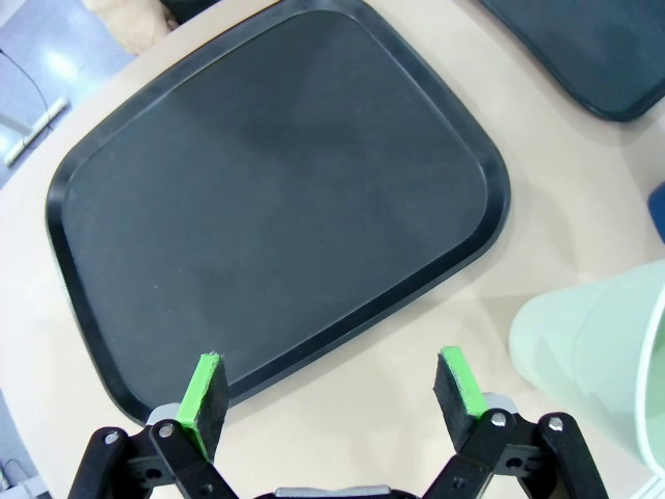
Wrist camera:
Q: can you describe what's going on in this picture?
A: a black gripper with bright green on its fingertips is reaching over a pale table with a large dark tray on it. there's a light green cup on the right, part of another dark tray in the top right corner, and a bit of something blue at the right edge. some of the floor shows on the left.
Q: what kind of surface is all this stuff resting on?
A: a cream-coloured tabletop
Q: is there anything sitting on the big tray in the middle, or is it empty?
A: it's empty
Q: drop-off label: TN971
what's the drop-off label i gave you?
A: the drop-off label is TN971.
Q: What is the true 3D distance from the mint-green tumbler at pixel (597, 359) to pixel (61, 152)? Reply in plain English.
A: ~43.9 cm
